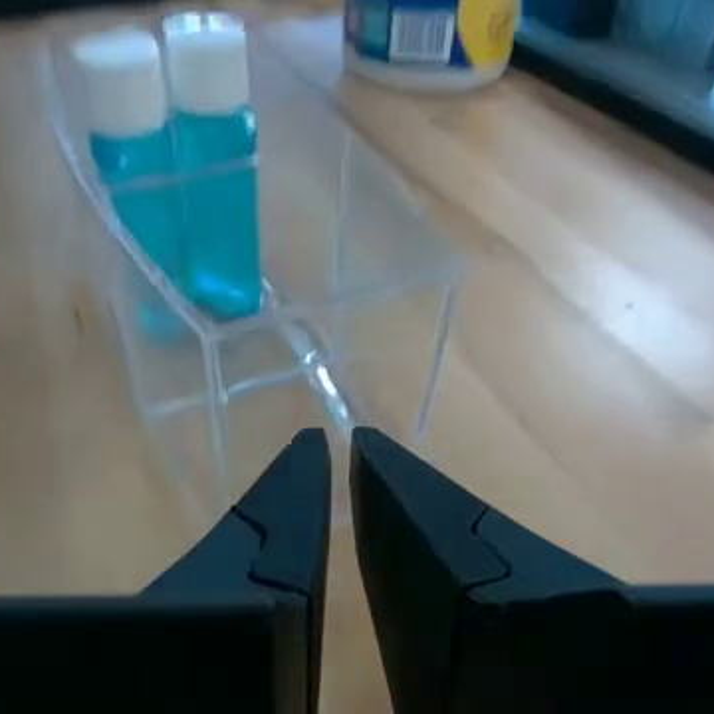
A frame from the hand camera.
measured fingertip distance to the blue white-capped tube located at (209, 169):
11.5 centimeters
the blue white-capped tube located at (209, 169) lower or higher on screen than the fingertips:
higher
